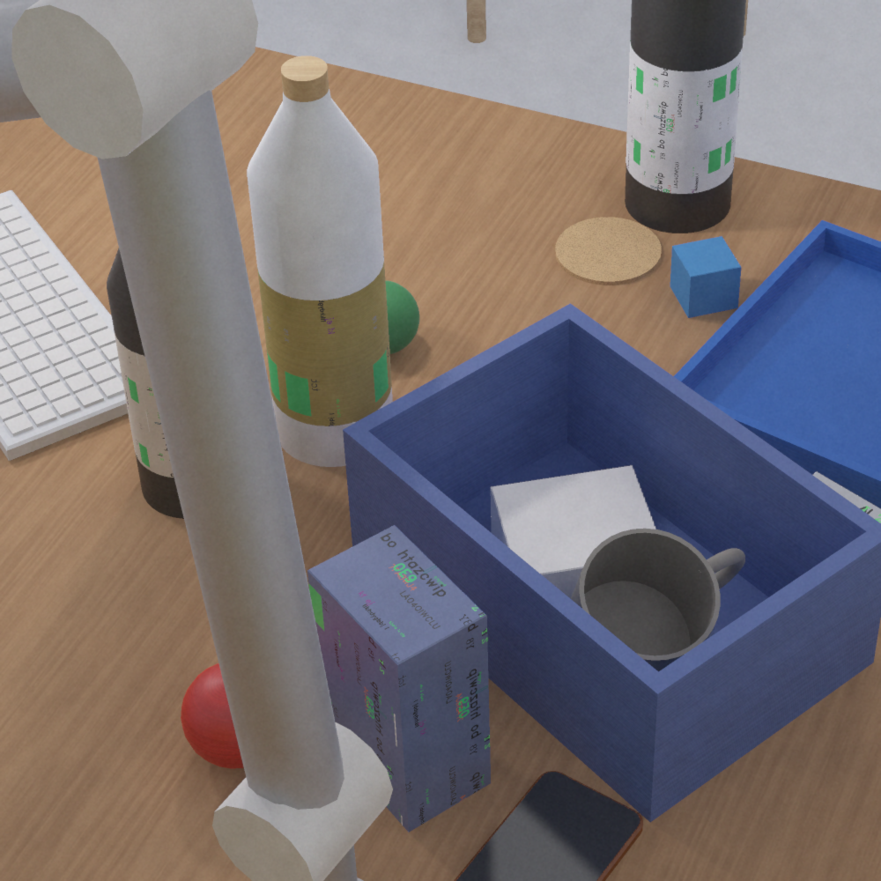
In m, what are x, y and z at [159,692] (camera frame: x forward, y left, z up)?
(1.399, 0.184, -0.165)

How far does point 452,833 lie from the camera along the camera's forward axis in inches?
51.46

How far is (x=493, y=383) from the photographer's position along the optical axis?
146.4 cm

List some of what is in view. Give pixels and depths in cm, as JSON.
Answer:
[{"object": "coaster", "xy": [608, 251], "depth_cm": 172.5}, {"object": "box", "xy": [406, 670], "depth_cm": 121.2}]

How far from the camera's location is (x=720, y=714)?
1.293 meters

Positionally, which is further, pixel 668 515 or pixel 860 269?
pixel 860 269

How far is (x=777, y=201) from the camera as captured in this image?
5.822 feet

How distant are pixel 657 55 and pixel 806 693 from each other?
542 mm

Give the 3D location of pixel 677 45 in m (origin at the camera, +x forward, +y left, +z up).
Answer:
(1.627, -0.181, 0.301)

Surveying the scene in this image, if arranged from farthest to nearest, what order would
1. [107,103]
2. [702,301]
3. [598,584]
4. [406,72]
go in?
[406,72] → [702,301] → [598,584] → [107,103]

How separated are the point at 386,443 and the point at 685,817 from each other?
31.6cm

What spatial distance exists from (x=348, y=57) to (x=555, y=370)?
5.583 ft

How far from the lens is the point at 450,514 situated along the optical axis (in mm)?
1342

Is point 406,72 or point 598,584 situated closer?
point 598,584

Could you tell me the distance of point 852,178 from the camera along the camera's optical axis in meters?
2.854

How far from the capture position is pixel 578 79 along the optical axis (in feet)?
10.009

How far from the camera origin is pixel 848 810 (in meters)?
1.311

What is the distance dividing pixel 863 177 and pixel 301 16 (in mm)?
894
